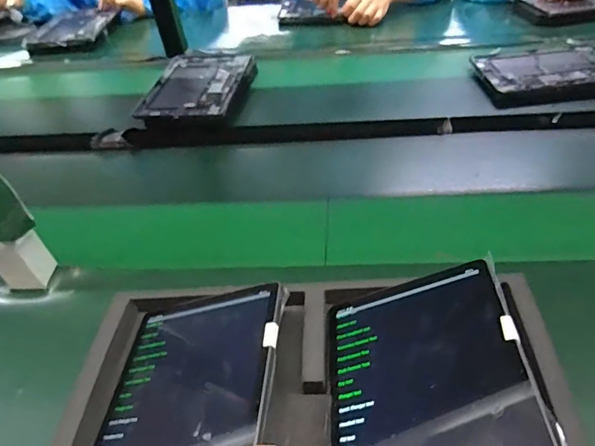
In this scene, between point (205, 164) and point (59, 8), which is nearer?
point (205, 164)

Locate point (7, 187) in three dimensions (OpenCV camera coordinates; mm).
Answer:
(-293, -31, 491)

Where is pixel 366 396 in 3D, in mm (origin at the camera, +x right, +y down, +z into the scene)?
(61, 151, 369)

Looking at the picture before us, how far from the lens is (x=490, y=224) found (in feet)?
1.842

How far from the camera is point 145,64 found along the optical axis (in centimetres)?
114.4

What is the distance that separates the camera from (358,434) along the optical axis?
34.6 cm

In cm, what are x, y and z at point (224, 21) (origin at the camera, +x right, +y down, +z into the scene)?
(-20.1, -56.5, 141.0)

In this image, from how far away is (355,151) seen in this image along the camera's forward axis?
2.478 ft

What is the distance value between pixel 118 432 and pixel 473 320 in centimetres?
32.5

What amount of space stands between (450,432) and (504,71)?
2.461ft

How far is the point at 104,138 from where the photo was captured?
2.701 feet

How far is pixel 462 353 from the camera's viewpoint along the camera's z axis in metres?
0.352

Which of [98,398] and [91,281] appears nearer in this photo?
[98,398]

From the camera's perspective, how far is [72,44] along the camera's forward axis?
115.3cm

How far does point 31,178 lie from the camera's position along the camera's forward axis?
0.868 metres

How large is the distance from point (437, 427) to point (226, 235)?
372 millimetres

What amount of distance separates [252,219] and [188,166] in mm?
423

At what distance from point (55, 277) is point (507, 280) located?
51.5cm

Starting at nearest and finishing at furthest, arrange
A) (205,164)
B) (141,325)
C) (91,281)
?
(141,325), (91,281), (205,164)

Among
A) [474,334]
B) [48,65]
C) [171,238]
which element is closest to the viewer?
[474,334]

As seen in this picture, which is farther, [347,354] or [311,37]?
[311,37]

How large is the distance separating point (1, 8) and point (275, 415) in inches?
50.91

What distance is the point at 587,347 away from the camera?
438 millimetres
